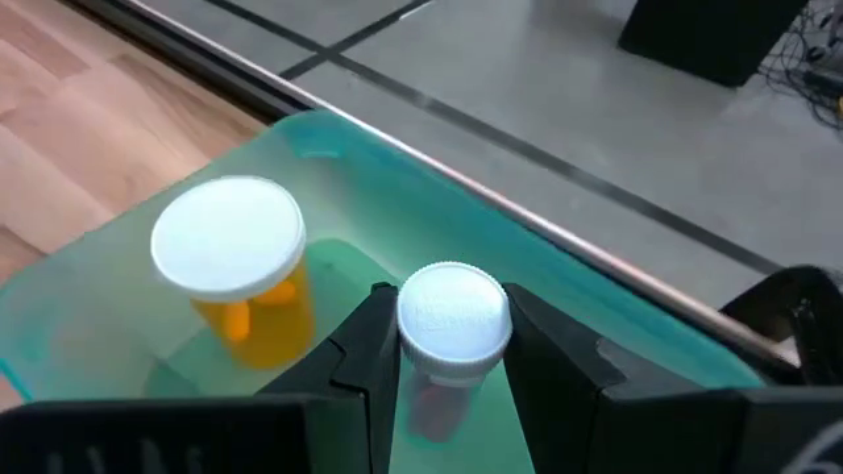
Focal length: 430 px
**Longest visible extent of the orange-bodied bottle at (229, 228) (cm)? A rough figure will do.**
It's about 7 centimetres long.

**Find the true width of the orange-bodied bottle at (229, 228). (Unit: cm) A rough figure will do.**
4 centimetres or so.

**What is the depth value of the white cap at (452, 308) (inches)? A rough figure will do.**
About 4 inches.

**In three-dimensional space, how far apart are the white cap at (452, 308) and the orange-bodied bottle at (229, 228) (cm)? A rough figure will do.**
I get 8 centimetres.

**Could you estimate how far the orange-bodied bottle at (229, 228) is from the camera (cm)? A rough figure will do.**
It's about 13 centimetres away.

